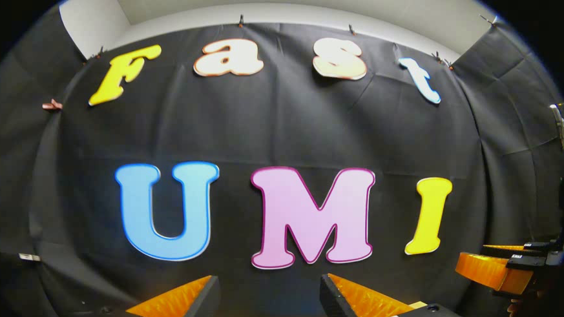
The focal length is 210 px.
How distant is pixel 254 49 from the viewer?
24.69 inches

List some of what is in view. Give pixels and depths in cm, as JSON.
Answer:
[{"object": "black cloth wall", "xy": [276, 135], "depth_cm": 55.3}]

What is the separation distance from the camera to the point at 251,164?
0.524m

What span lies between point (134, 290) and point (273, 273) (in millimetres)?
469

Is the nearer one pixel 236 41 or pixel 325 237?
pixel 325 237

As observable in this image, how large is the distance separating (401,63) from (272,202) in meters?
0.797

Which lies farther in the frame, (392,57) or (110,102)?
(392,57)

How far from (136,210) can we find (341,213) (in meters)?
0.558

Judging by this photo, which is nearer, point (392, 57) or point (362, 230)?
point (362, 230)

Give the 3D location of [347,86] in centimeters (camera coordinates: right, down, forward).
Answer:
(21.1, -26.7, 60.4)

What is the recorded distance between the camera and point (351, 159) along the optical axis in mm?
551

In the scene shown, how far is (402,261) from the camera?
505 millimetres

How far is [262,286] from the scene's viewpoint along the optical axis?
1.502 ft

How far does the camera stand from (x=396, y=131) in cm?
58.3

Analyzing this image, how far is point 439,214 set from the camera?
53.8 centimetres

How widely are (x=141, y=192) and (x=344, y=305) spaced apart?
56.3cm

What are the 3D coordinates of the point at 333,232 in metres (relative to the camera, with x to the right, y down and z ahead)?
(0.137, 0.217, 0.498)

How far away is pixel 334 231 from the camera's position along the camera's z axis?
49.9 centimetres
